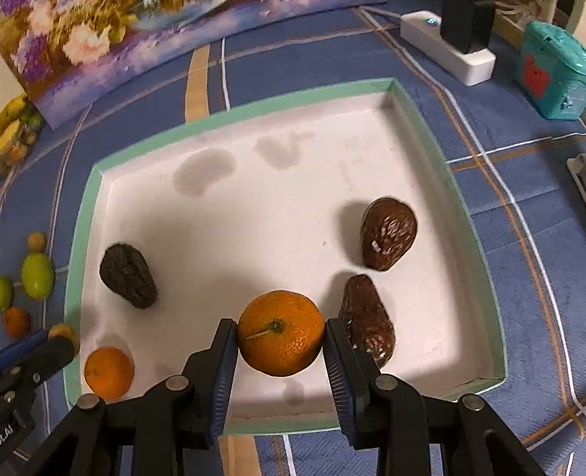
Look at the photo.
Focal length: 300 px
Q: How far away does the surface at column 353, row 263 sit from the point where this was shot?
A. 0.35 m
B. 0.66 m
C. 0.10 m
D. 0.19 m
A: D
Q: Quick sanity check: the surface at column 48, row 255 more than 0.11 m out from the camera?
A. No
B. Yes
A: B
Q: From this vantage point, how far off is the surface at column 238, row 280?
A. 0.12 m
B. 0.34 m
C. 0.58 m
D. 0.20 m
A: D
